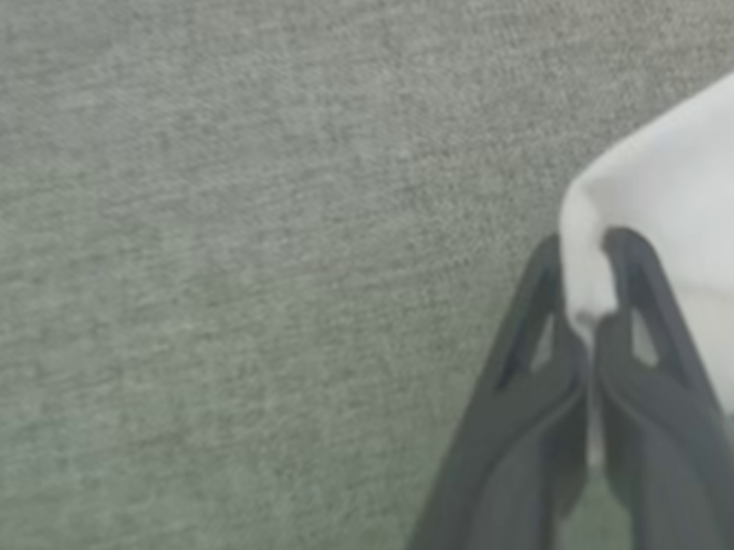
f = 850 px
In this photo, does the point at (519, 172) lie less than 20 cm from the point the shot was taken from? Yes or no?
yes

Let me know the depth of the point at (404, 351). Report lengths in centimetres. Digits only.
12.1

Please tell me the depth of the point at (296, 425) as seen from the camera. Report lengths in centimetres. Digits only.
12.2

